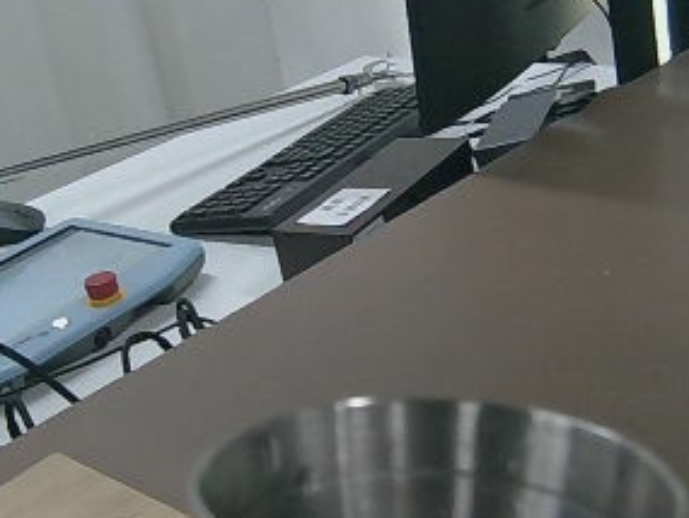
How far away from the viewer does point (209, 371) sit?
Maybe 70.8 centimeters.
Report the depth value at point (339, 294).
77.5 centimeters or so.
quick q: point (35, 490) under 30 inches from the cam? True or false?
true
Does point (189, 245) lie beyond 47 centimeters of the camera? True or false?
true
